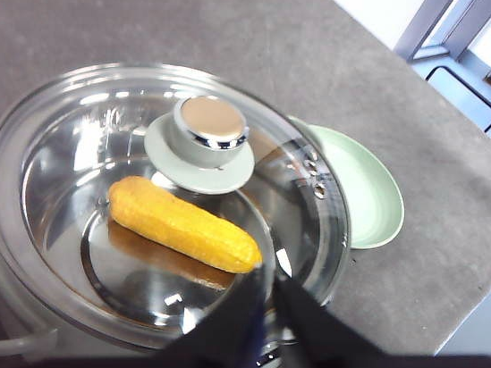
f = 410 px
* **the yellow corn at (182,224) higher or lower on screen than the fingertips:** higher
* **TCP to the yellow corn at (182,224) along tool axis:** 17 centimetres
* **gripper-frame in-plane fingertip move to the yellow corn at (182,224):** left by 7 centimetres and down by 6 centimetres
